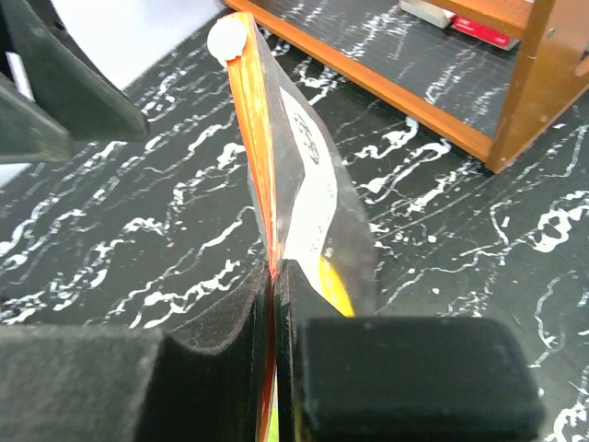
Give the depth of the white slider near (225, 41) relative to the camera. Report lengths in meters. 0.132 meters
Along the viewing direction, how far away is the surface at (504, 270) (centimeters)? 30.6 centimeters
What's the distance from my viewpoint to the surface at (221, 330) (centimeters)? 7.5 centimeters
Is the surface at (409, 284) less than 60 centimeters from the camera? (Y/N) Y
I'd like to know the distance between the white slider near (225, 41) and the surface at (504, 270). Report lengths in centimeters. 28.8 centimeters
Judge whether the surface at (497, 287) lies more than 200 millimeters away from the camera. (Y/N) Y
